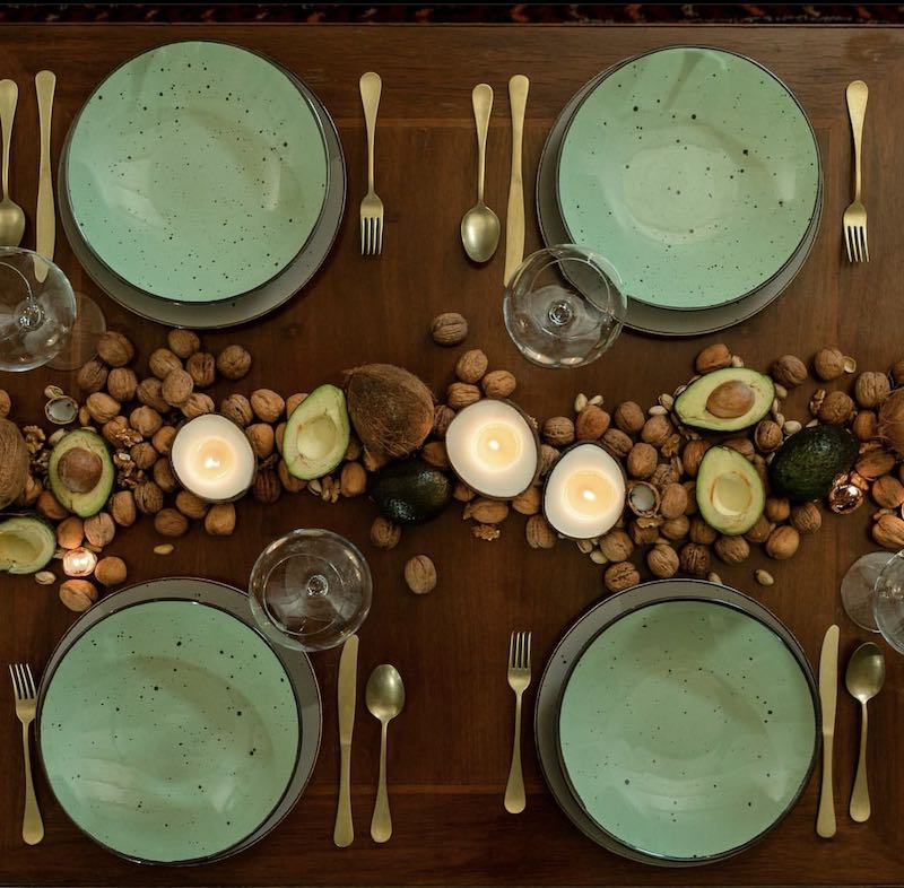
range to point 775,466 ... 1.28 metres.
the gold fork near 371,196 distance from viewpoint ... 1.31 metres.
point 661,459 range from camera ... 1.32 metres.
